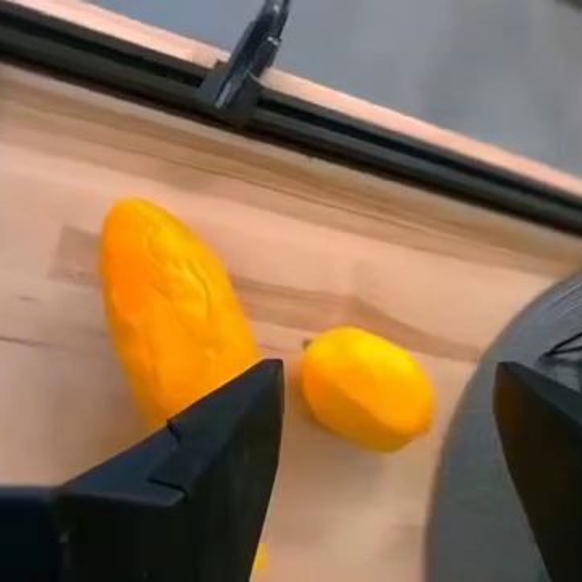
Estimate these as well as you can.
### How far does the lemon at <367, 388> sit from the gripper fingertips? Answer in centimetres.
Close to 11.7 cm.

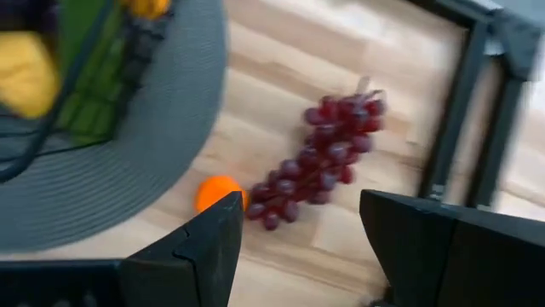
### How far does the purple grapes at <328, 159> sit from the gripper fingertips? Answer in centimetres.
Close to 13.6 cm.

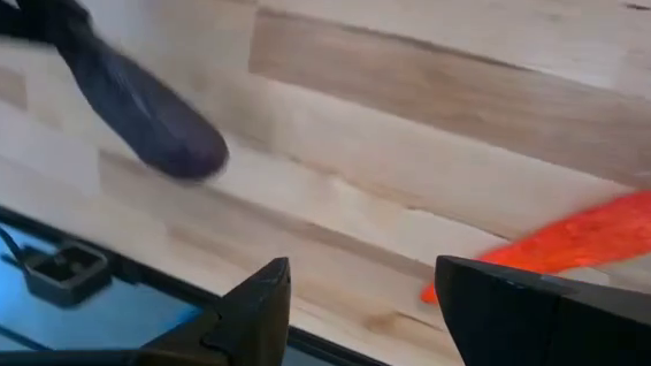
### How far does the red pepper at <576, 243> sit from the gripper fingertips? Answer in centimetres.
Close to 15.7 cm.

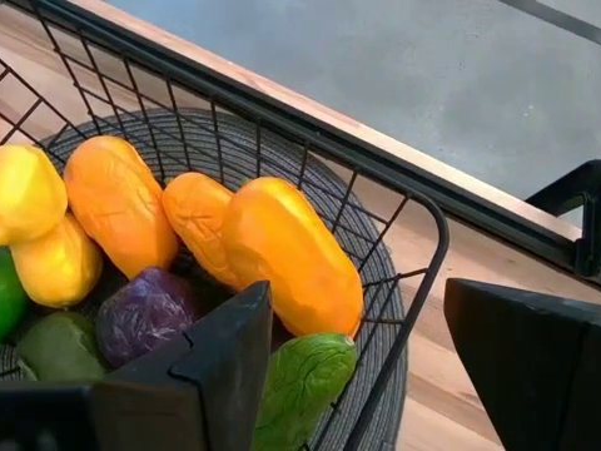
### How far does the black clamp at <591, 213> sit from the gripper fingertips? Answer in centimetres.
Close to 28.1 cm.

